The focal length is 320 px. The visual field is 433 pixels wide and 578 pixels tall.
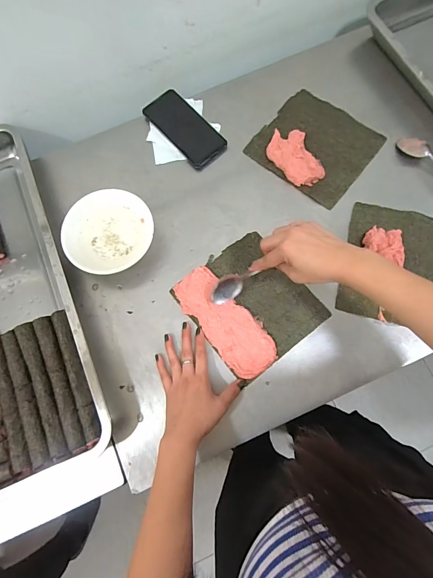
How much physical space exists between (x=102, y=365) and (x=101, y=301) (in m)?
0.104

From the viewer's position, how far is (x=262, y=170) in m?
0.575

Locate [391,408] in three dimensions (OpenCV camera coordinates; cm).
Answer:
(67.5, 46.1, 121.9)

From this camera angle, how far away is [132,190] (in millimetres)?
577

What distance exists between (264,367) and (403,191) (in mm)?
390

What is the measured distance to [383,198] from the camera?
54.9cm

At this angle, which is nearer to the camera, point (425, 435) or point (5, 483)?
point (5, 483)

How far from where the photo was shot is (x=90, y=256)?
528 millimetres

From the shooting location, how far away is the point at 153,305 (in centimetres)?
52.3

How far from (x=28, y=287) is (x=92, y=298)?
0.390 ft

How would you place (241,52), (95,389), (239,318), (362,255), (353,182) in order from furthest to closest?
(241,52) > (353,182) > (239,318) > (95,389) > (362,255)

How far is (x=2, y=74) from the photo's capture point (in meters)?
0.534

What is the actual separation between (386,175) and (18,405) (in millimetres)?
708

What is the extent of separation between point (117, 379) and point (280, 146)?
483mm

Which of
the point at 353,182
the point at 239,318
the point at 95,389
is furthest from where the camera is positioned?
the point at 353,182

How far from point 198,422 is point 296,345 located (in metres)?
0.190

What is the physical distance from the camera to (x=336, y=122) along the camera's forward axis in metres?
0.575

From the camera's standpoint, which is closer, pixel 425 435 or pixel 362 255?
pixel 362 255

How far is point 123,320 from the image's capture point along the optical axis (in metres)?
0.516

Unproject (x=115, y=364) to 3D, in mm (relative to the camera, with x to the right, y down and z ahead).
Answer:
(-159, 120, 502)

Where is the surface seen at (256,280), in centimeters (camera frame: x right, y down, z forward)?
(6.6, -1.5, 52.5)

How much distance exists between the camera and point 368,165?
56.4 cm

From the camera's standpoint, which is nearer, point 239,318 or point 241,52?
point 239,318
